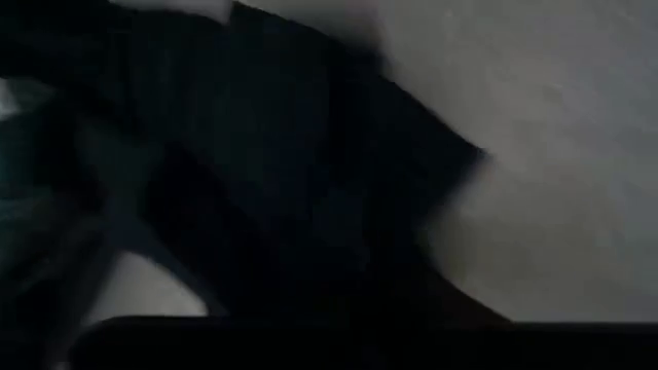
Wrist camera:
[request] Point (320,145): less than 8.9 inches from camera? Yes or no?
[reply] yes
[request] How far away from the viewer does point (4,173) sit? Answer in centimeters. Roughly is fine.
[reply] 22 centimeters
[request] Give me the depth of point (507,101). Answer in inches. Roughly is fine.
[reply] 5 inches
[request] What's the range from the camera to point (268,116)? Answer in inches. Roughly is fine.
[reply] 6 inches
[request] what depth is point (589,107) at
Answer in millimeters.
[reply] 113 millimeters
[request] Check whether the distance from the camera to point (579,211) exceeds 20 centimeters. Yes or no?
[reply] no
